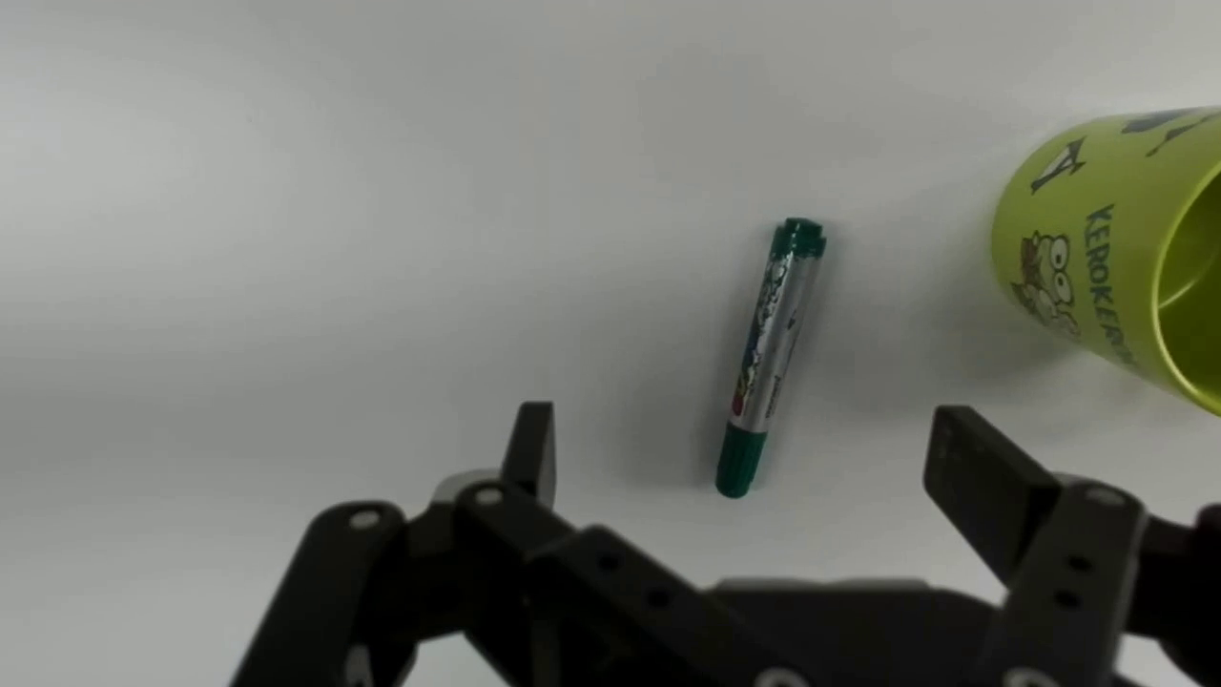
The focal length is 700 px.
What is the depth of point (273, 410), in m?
0.320
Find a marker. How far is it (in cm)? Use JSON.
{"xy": [776, 335], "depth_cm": 27.5}
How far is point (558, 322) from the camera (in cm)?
29.7
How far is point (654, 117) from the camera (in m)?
0.270
